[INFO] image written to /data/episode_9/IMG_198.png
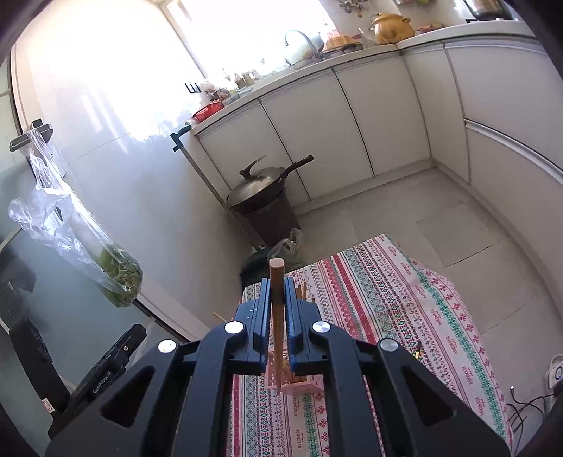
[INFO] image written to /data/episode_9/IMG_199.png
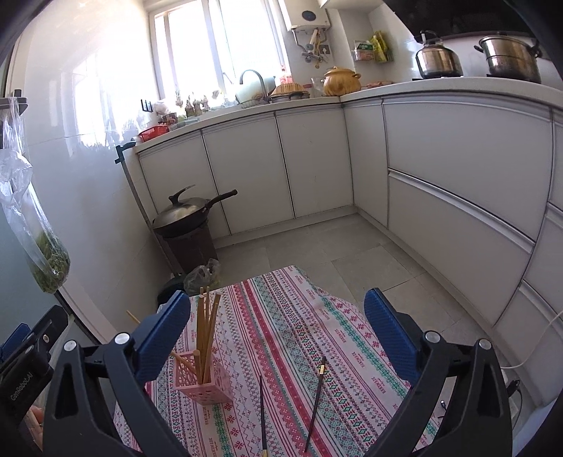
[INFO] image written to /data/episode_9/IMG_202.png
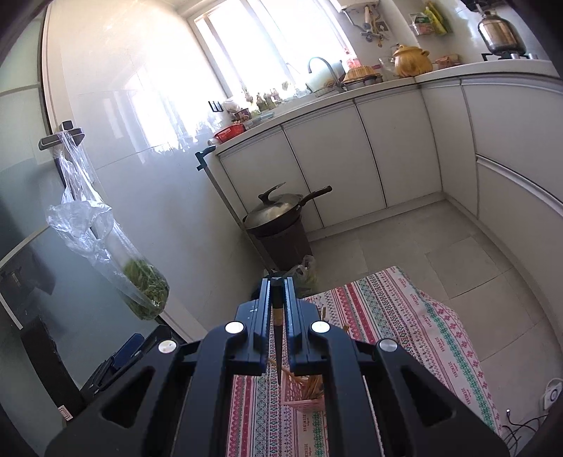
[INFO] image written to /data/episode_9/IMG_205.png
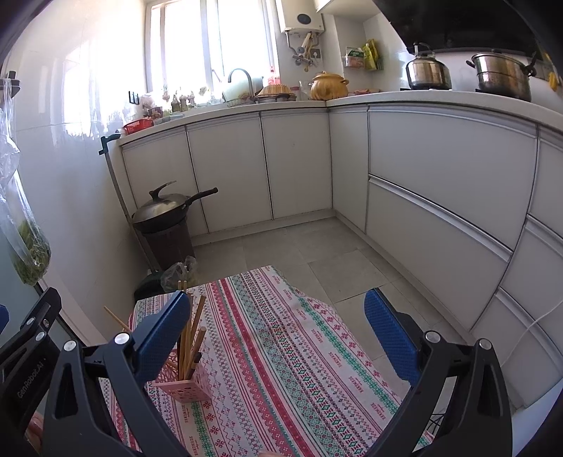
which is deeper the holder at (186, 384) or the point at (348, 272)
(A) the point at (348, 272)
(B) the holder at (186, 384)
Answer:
A
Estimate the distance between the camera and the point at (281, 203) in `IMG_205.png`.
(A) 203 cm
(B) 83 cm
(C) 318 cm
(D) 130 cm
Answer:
D
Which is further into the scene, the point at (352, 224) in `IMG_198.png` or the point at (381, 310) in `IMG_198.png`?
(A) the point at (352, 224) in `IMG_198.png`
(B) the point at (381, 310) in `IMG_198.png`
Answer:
A
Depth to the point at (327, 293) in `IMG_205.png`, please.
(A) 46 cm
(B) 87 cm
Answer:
B
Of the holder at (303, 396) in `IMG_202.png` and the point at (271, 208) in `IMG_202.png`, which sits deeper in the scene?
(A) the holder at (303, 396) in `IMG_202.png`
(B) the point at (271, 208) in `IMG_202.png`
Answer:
B
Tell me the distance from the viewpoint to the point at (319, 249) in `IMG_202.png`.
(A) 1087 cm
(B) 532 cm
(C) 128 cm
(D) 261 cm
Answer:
C
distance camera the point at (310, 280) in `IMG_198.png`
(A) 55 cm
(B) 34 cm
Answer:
A
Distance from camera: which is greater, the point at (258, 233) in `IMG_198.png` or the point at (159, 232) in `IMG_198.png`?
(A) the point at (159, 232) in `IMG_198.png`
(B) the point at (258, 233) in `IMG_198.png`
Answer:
B
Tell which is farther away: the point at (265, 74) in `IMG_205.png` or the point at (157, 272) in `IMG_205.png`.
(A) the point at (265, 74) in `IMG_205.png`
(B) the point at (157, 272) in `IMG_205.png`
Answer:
A
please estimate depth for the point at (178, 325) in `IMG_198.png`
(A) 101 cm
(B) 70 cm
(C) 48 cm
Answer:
C
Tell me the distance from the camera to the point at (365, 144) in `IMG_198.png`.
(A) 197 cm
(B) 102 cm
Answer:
B
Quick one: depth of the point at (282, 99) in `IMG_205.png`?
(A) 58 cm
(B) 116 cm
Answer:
B
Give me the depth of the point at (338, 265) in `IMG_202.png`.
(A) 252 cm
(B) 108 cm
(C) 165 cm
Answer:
B
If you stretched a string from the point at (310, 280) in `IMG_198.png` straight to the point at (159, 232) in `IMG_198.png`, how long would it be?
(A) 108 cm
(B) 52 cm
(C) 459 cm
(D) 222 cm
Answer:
B
